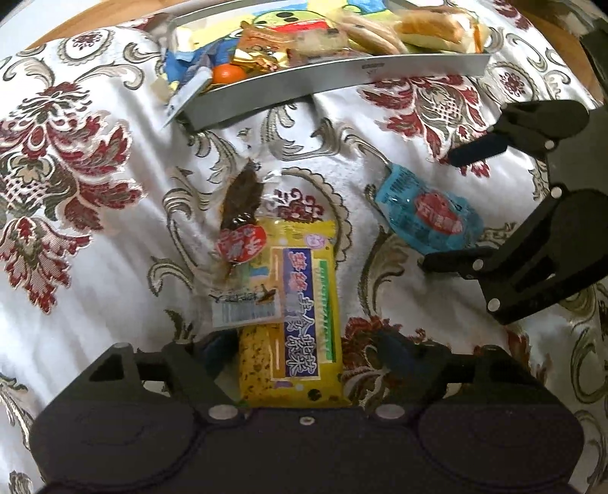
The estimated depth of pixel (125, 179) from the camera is 15.4 cm.
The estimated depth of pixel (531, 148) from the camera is 12.6 cm.
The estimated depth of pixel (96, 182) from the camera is 14.1 cm.
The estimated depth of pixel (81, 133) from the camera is 13.5 cm.
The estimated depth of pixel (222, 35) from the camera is 27.1 cm.
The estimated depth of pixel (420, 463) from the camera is 4.1 cm.
